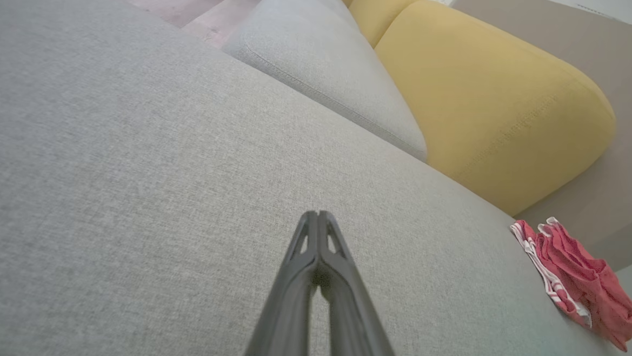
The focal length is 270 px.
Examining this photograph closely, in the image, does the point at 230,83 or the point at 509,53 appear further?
the point at 509,53

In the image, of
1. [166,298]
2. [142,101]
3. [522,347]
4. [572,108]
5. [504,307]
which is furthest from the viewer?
[572,108]

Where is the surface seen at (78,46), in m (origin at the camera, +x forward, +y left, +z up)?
(0.213, 0.194, 0.108)

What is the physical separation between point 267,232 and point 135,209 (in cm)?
7.9

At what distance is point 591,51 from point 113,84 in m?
1.190

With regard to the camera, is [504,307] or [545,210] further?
[545,210]

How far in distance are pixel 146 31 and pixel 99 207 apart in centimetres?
24.6

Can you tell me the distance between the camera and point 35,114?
15.2 cm

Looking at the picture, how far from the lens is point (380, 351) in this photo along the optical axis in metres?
0.053

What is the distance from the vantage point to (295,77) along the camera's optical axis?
21.70 inches

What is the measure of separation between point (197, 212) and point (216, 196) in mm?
18

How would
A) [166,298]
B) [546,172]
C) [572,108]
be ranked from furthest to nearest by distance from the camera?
[546,172] > [572,108] > [166,298]

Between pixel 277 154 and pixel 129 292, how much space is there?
154 millimetres

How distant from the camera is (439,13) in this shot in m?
1.091

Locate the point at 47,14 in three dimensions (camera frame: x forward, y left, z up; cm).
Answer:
(22.5, 23.6, 14.4)

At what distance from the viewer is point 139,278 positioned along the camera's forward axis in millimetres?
124

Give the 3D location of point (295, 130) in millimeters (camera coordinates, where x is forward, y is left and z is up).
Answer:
(289, 22, 51)

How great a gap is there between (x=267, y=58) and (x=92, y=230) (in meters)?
0.484

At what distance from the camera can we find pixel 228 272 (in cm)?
14.7

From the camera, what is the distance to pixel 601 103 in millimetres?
561

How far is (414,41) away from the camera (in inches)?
44.29

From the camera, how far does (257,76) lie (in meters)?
0.363

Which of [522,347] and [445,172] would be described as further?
[445,172]
